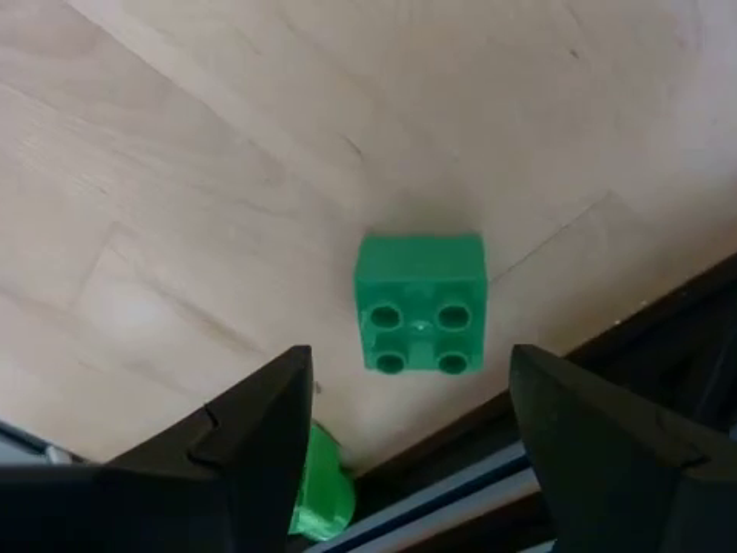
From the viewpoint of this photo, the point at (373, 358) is 12.8 centimeters away.
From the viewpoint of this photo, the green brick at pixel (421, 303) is 11.8 centimeters away.
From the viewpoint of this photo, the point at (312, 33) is 10.2 centimeters away.
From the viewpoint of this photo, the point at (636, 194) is 11.5 centimeters away.
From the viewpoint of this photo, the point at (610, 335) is 13.9 centimeters away.
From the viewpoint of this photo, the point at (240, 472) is 6.2 centimeters away.
